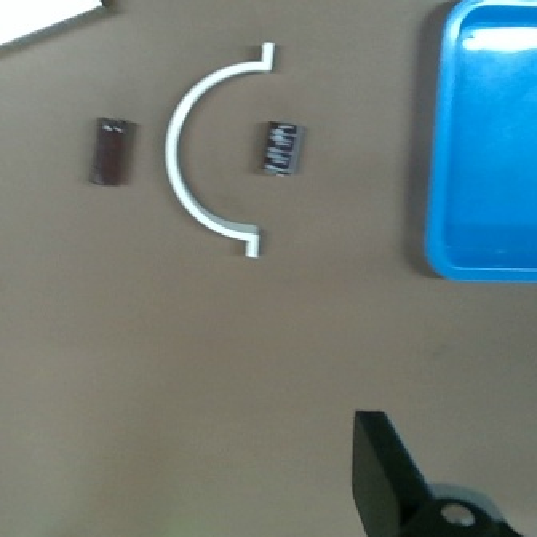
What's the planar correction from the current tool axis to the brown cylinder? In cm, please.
left 8.1 and up 8.0
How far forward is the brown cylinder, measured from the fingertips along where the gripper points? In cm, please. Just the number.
42.1
